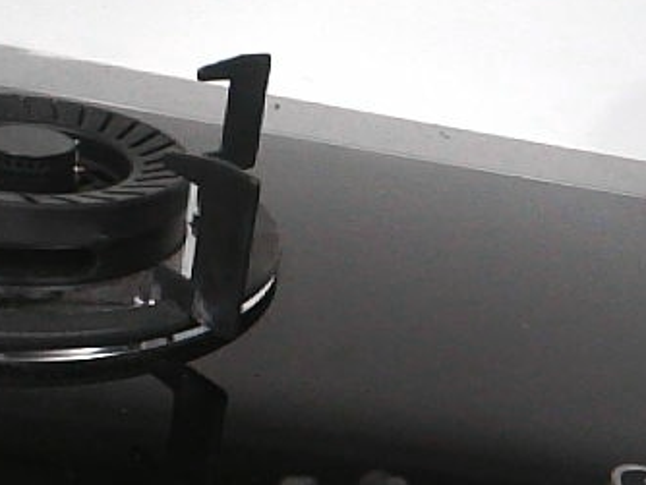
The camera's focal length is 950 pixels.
The z-distance from the camera to the spot at pixel [463, 103] is 59 centimeters.
Comparing the spot at pixel [341, 128] and the spot at pixel [113, 230], the more distant object is the spot at pixel [341, 128].
Measured from the camera, the spot at pixel [163, 95] is 54 centimeters away.
Measured in 3D, the distance from the spot at pixel [117, 240] to the spot at pixel [163, 95] is 26 centimeters.
The spot at pixel [43, 228] sits 28 centimeters from the camera.
